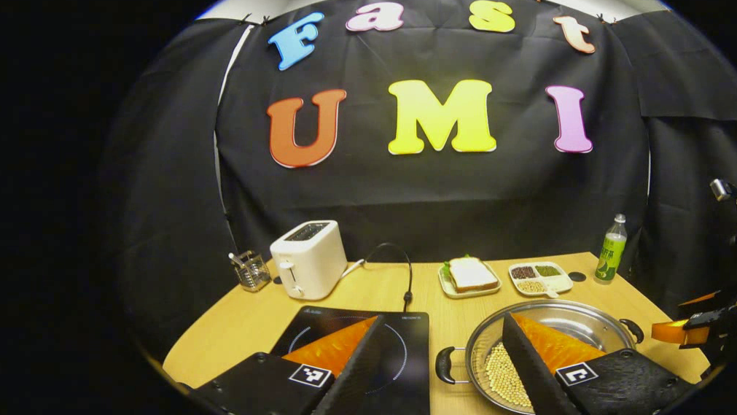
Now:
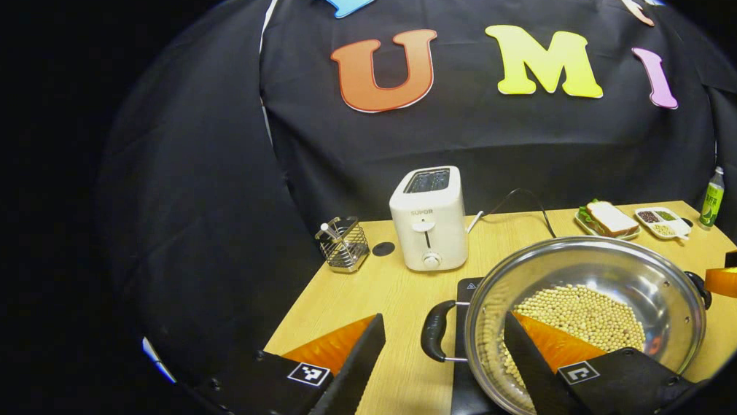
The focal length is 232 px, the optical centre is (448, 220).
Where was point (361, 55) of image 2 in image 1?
[288, 112]
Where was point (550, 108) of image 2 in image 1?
[437, 165]
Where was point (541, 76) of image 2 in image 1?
[431, 134]
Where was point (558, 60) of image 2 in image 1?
[453, 114]
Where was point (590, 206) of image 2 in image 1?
[453, 262]
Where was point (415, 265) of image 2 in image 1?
[289, 293]
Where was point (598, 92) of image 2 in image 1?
[490, 145]
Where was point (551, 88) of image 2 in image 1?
[439, 146]
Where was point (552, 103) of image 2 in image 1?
[441, 160]
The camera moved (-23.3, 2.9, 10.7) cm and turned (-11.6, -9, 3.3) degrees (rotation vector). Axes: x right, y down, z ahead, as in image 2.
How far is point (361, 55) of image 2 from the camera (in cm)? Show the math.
Same point in image 1: (288, 112)
Lens distortion: too large to triangulate
Depth by eye ≈ 45.3 cm
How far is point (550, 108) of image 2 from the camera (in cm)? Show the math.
Same point in image 1: (437, 165)
Lens distortion: too large to triangulate
Depth by eye ≈ 53.2 cm
